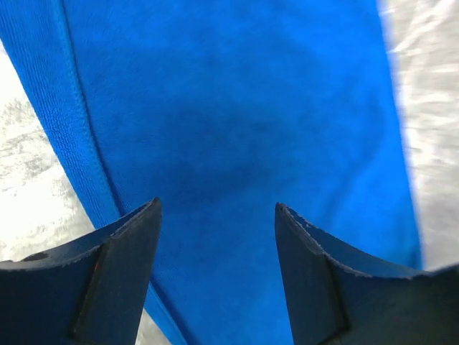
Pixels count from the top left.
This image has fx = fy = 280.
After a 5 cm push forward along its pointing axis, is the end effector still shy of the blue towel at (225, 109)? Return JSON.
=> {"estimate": true}
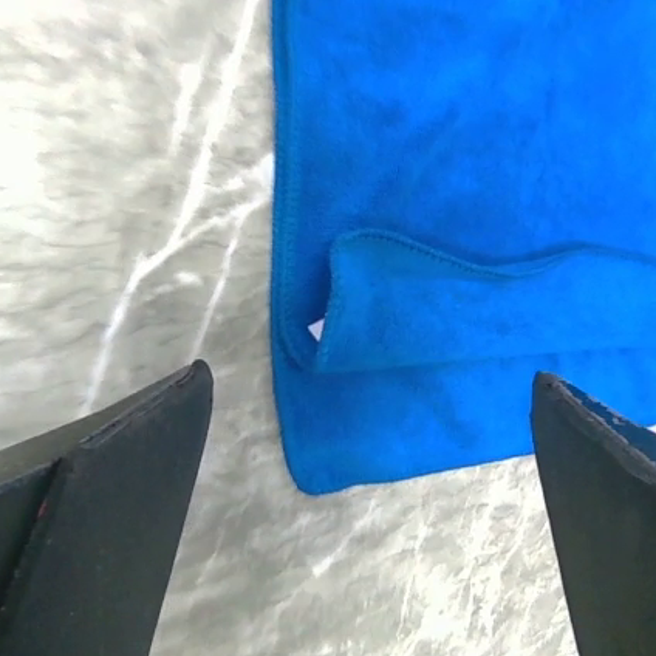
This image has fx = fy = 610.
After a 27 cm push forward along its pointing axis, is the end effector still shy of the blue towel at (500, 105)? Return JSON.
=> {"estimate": false}
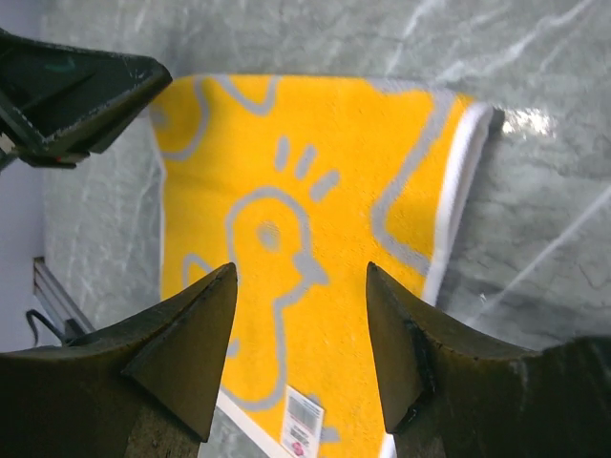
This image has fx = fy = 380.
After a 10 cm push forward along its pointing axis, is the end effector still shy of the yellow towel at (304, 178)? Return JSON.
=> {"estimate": false}
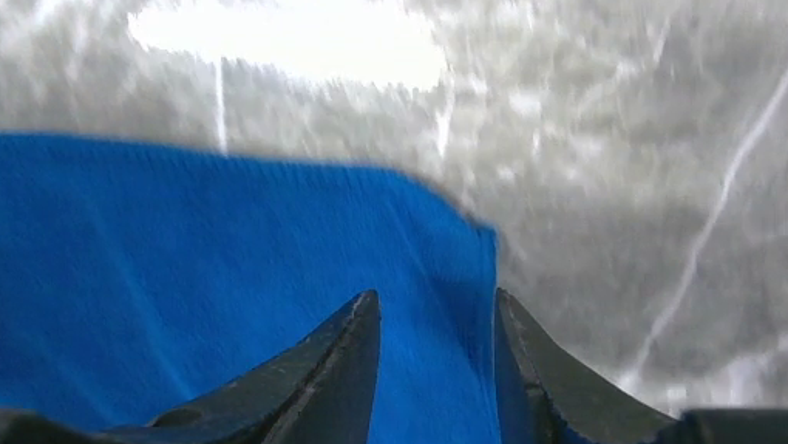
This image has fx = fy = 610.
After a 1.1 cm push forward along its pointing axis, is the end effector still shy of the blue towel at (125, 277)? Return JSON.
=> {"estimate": true}
